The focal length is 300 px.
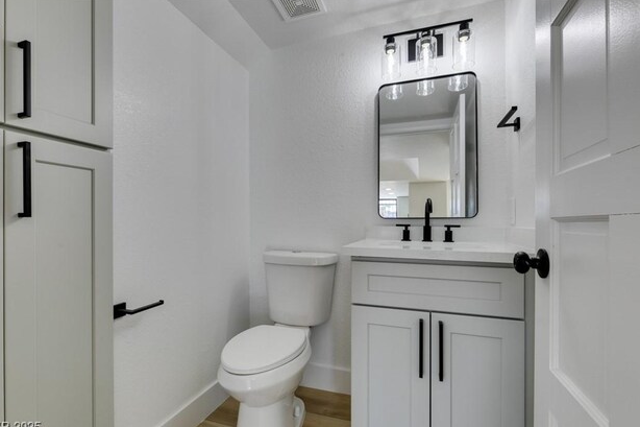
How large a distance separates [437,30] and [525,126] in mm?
799

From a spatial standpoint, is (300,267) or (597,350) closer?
(597,350)

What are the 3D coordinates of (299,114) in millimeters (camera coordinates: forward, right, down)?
(1955, -132, -638)

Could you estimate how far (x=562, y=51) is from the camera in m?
0.66

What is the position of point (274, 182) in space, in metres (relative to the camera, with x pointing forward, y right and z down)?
(2.00, -0.30, -0.21)

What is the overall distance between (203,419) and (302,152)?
160cm

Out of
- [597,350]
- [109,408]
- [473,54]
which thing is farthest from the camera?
[473,54]

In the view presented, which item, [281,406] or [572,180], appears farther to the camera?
[281,406]

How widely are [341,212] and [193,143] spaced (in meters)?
0.92

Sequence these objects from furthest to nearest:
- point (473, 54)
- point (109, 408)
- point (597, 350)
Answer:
point (473, 54), point (109, 408), point (597, 350)

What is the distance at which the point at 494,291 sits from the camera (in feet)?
3.73

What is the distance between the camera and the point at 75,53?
0.87 m

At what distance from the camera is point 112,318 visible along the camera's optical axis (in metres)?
1.00

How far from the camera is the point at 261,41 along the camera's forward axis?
6.25 feet

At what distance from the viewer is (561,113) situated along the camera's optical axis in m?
0.67

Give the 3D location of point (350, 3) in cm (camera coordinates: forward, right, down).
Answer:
(160, 16, -110)

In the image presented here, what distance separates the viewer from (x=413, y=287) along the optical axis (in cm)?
123

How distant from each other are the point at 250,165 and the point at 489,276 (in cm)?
153

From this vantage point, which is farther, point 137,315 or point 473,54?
point 473,54

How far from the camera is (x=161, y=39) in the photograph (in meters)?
1.39

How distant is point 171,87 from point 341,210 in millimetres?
1108

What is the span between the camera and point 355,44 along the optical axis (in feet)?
6.07

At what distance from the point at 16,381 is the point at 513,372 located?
1508mm
